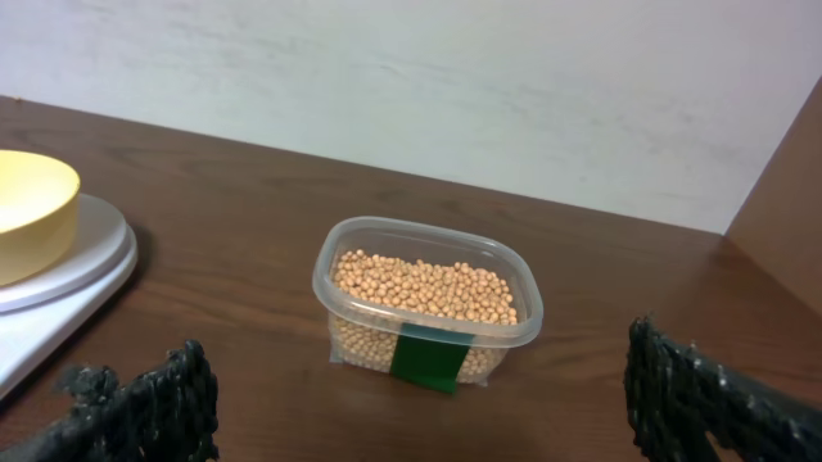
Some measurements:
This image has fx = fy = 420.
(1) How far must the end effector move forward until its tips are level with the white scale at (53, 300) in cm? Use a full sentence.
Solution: Depth-wise, along the approach, the white scale at (53, 300) lies in front of the fingers by 15.1 cm.
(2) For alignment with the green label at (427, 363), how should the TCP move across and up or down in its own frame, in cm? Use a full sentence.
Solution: To line the gripper up with the green label at (427, 363) in its own frame, it should move 1.2 cm to the right and 12.8 cm down.
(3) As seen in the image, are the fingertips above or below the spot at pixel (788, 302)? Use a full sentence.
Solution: The fingertips appear below the spot at pixel (788, 302) in the image.
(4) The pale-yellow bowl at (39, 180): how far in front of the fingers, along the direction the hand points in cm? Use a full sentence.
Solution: The gripper's remaining advance to be level with the pale-yellow bowl at (39, 180) is 21.5 cm.
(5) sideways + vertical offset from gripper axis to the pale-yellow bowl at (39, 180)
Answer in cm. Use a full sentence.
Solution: In the end effector's frame, pointing the fingers straight at the pale-yellow bowl at (39, 180) calls for a shift of 27.0 cm to the left and 2.1 cm down.
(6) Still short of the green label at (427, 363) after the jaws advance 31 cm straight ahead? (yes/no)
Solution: no
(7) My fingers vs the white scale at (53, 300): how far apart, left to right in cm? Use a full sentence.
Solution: Lining my fingers up with the white scale at (53, 300) takes a sideways move of 23.1 cm to the left.
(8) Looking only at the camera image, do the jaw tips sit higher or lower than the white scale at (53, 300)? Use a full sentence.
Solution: The jaw tips are lower in the camera image.
